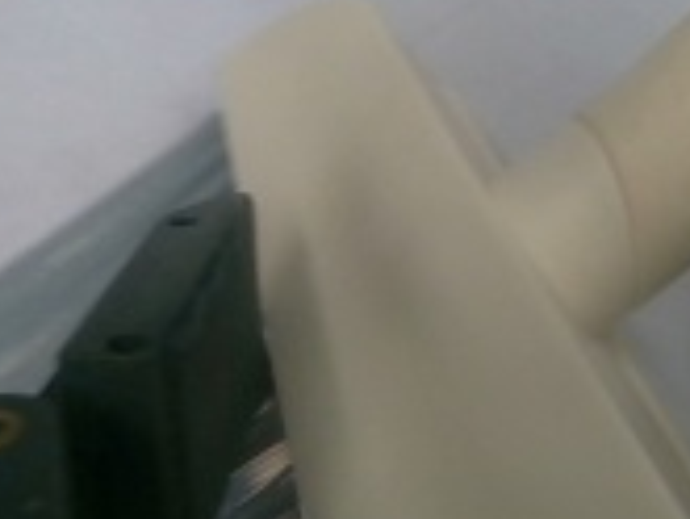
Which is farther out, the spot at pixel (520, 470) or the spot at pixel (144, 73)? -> The spot at pixel (144, 73)
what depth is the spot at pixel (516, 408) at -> 8 cm
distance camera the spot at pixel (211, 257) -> 9 cm
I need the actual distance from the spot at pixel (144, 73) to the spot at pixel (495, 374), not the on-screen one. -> 12 cm
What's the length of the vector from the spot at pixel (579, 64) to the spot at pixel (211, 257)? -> 11 cm
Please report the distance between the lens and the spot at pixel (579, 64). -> 17 cm
